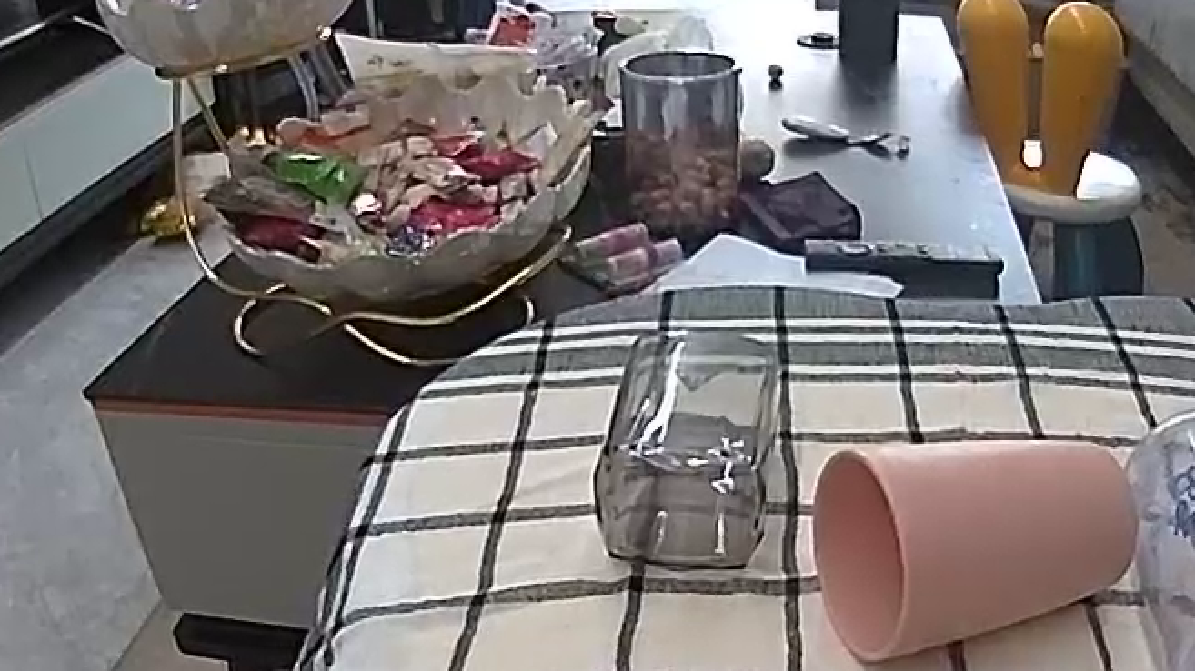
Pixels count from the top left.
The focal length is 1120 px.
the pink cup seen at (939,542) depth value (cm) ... 35.2
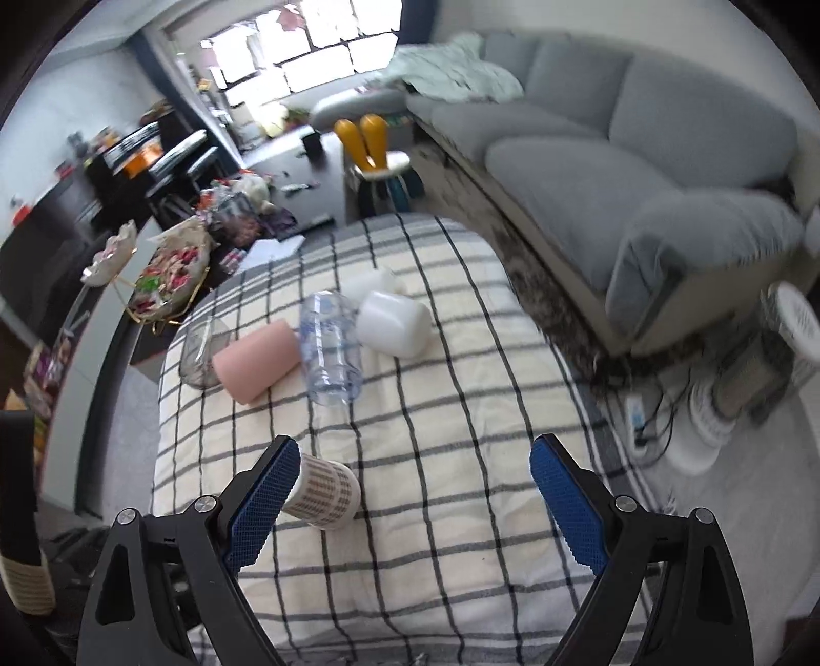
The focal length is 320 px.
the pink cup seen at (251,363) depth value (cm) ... 33.3
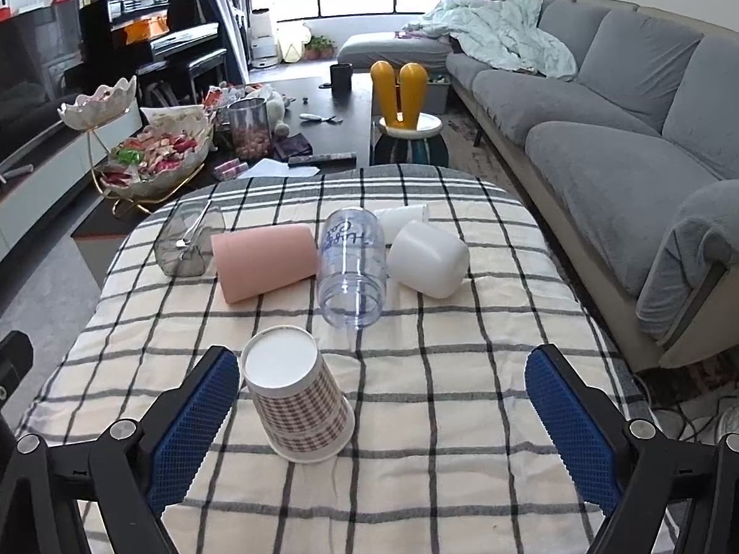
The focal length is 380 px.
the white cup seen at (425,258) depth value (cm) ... 36.5
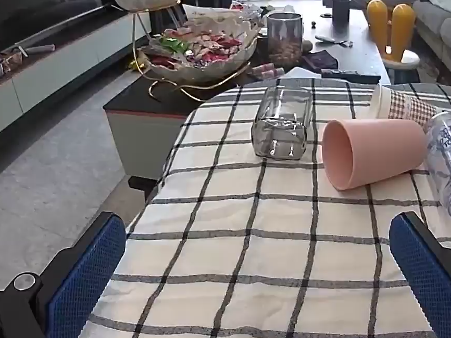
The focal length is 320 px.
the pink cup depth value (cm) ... 29.7
